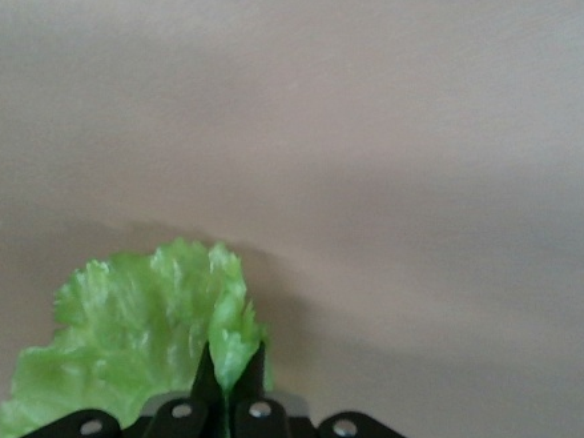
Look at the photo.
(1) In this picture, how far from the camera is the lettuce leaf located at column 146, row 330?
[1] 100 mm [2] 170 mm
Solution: 2
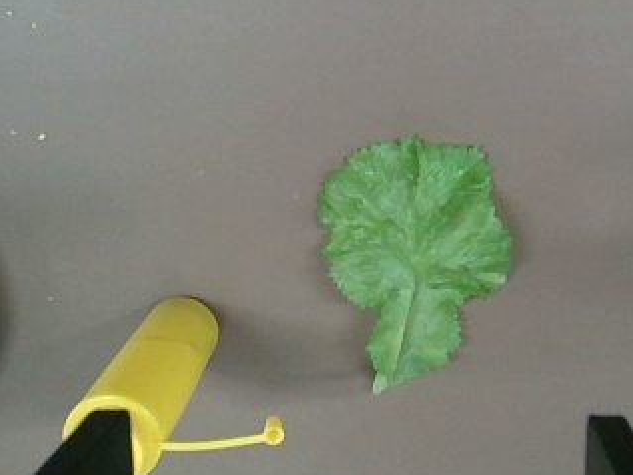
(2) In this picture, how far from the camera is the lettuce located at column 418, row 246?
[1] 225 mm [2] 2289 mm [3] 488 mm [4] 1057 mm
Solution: 3
